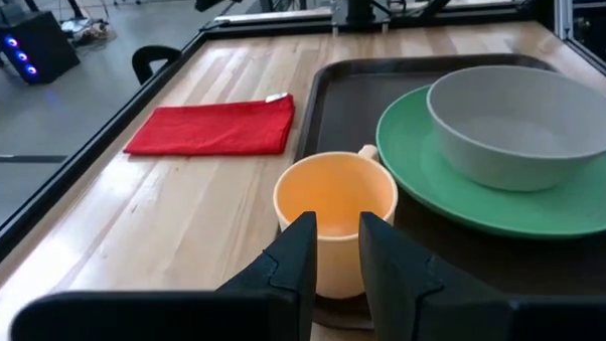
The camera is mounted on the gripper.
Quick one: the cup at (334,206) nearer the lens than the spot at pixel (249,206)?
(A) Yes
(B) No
(A) Yes
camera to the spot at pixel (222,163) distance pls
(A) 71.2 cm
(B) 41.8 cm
(B) 41.8 cm
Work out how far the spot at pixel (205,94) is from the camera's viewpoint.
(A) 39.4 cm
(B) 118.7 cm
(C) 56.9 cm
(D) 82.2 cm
(C) 56.9 cm
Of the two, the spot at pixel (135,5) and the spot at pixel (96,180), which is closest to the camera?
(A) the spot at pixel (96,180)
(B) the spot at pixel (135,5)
(A) the spot at pixel (96,180)
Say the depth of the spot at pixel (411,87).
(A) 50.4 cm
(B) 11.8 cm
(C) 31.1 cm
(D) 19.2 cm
(A) 50.4 cm
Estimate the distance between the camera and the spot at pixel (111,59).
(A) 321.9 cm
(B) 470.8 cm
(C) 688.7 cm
(A) 321.9 cm
